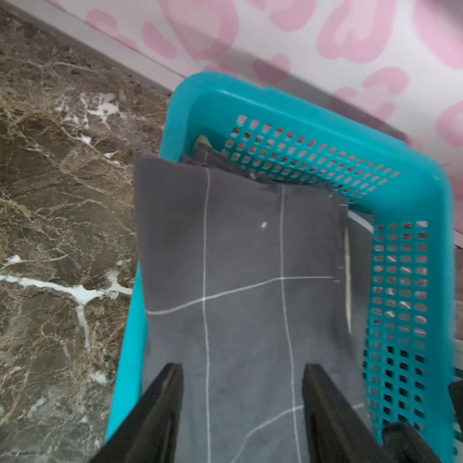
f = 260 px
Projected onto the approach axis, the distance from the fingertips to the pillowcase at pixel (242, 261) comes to 9.1 cm.
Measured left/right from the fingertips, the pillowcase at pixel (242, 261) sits 0.1 cm left.
